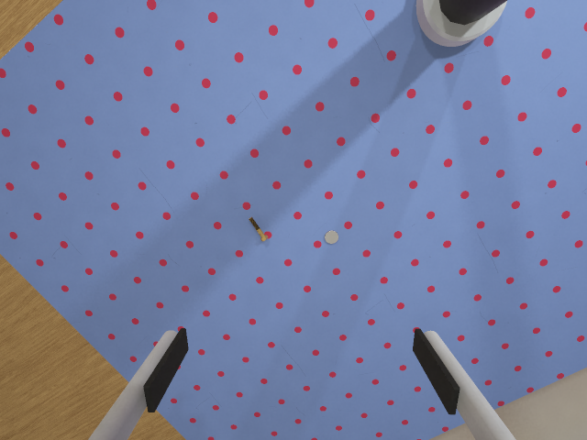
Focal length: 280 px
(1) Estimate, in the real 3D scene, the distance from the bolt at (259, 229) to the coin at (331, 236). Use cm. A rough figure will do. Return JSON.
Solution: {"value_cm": 10}
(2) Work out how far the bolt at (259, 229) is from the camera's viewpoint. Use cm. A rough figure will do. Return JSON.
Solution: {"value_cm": 37}
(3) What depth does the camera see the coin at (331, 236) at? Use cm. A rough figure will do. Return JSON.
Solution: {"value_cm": 38}
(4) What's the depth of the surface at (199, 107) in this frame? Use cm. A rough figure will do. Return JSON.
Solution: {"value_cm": 34}
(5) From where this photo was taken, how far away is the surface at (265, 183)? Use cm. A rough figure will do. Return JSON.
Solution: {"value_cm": 36}
